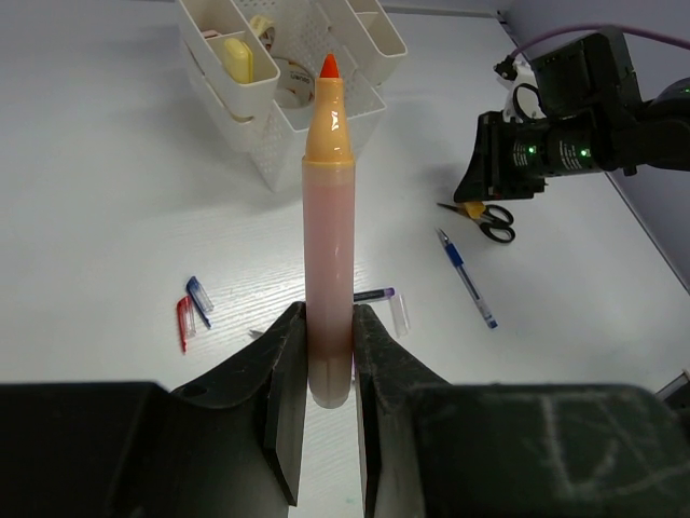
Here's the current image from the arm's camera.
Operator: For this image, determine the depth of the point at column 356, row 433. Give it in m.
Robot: 0.032 meters
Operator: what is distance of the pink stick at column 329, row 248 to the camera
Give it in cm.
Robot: 11.5 centimeters
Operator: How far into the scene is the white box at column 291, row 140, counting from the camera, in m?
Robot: 0.395 meters
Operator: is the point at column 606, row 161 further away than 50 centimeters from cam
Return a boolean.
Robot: False
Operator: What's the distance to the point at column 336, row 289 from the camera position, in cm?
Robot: 12.0 centimeters
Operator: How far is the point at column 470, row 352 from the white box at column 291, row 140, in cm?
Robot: 29.4 centimeters
